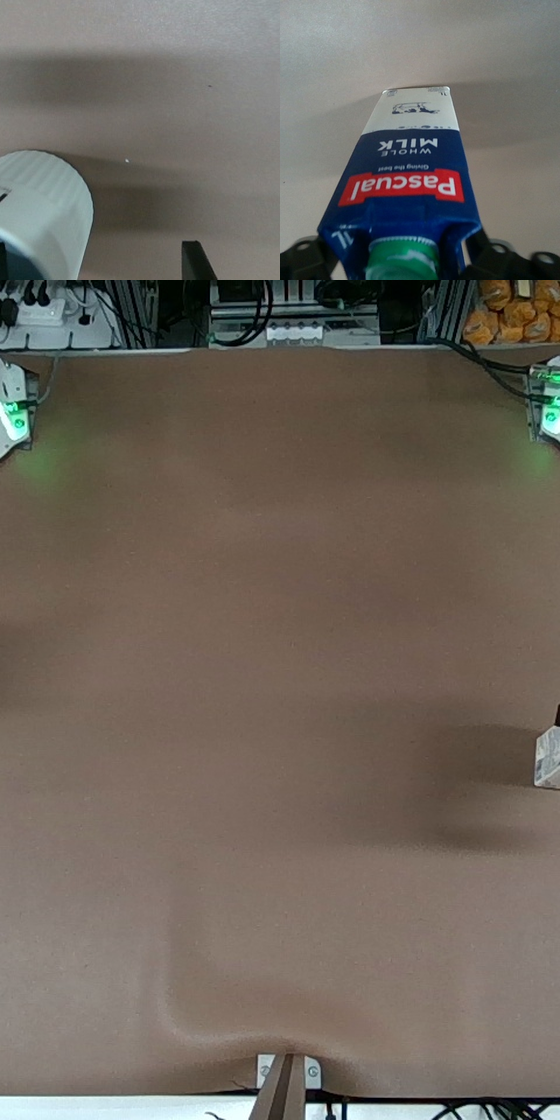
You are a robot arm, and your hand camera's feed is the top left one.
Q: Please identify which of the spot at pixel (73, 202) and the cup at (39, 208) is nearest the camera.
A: The cup at (39, 208)
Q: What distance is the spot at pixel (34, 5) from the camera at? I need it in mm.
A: 202 millimeters
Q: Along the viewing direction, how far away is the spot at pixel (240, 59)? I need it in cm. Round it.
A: 21 centimeters
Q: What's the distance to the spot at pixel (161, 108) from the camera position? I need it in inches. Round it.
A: 8 inches
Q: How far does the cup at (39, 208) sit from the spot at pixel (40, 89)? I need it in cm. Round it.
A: 8 centimeters
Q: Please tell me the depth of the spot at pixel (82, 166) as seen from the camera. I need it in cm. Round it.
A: 23 centimeters
